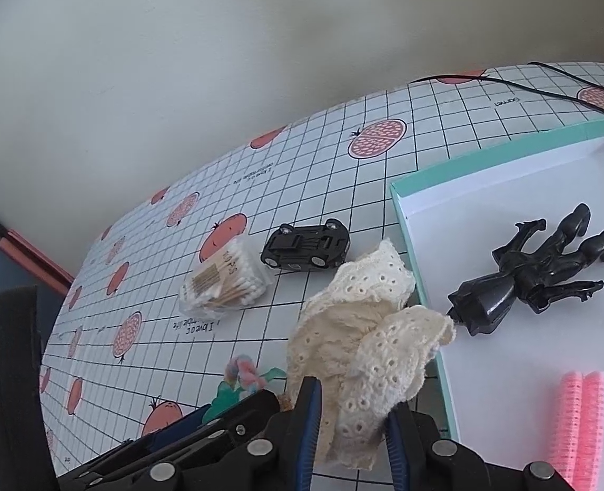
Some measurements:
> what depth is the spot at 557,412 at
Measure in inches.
3.6
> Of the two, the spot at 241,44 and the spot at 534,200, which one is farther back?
spot at 241,44
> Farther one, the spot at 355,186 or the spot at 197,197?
spot at 197,197
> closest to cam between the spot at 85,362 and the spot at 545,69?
spot at 545,69
